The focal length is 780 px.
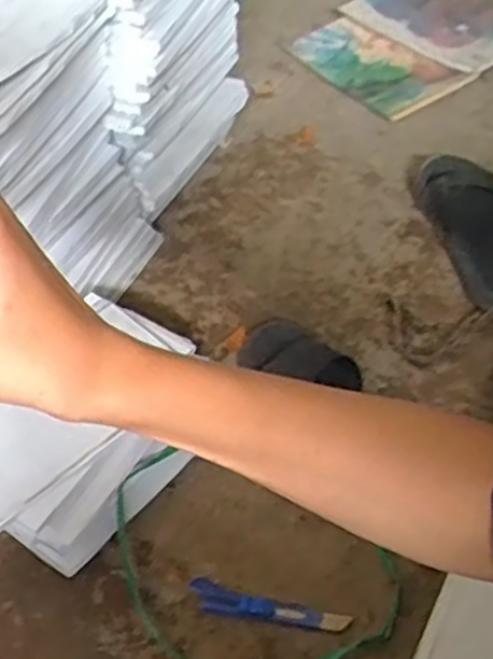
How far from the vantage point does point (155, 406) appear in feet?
0.931

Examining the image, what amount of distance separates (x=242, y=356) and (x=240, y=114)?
18.24 inches

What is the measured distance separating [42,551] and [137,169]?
526mm

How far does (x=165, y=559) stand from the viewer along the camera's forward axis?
777mm

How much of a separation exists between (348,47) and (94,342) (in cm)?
127.0

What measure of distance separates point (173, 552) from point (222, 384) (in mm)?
531

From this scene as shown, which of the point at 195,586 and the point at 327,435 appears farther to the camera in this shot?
the point at 195,586

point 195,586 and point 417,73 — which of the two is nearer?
point 195,586

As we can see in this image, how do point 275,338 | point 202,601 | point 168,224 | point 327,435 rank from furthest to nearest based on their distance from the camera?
point 168,224 > point 275,338 > point 202,601 > point 327,435

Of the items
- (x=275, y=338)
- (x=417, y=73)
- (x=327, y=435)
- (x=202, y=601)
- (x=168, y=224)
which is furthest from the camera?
(x=417, y=73)

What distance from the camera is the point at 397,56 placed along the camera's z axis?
143.3 cm

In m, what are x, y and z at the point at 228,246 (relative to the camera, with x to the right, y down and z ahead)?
(-0.027, -0.111, 1.118)

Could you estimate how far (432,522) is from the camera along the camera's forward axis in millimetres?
330

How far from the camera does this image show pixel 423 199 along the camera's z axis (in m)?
1.137

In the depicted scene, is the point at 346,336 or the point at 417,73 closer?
the point at 346,336

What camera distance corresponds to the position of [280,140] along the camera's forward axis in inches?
50.29

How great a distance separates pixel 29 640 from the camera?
723mm

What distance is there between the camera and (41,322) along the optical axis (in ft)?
0.843

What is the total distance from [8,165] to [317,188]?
1.737ft

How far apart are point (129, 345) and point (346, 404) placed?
96 millimetres

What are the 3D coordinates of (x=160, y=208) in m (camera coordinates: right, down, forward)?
(-0.119, -0.160, 1.098)

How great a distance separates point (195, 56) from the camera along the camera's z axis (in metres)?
1.072

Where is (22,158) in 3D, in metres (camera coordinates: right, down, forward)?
(-0.233, -0.173, 0.829)
